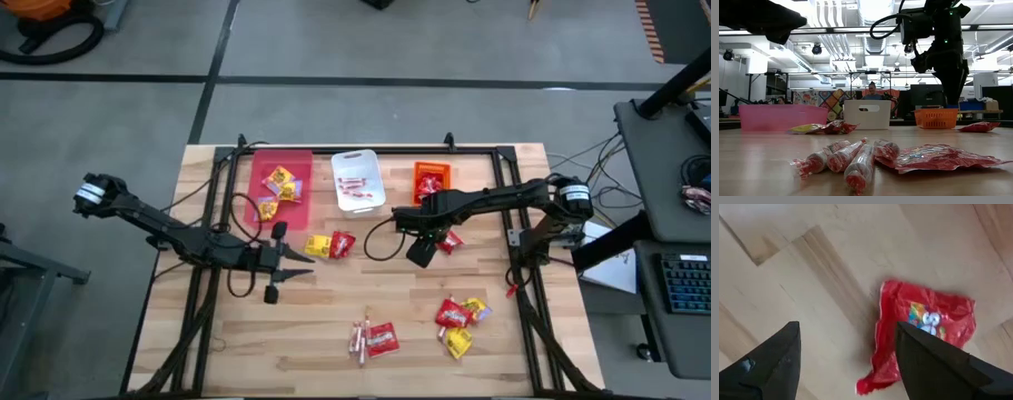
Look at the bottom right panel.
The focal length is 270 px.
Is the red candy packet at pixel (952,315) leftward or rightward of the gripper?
right
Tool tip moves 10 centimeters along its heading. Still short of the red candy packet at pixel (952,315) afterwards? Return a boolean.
false
